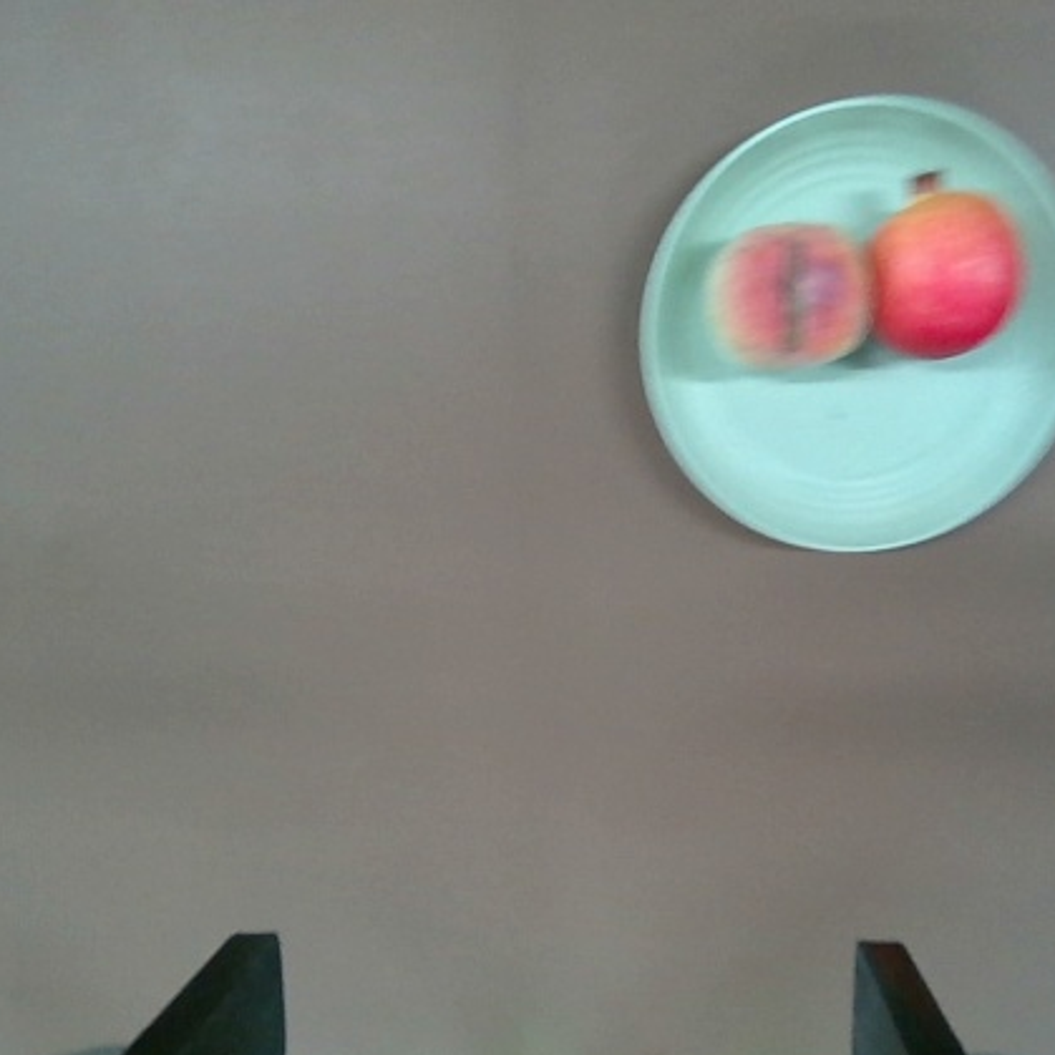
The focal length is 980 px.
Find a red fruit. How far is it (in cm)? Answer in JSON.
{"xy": [945, 258], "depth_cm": 45.3}
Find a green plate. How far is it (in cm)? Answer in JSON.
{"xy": [872, 451], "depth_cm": 53.3}
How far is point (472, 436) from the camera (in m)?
0.542
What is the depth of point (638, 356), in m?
0.528
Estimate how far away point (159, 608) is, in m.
0.575
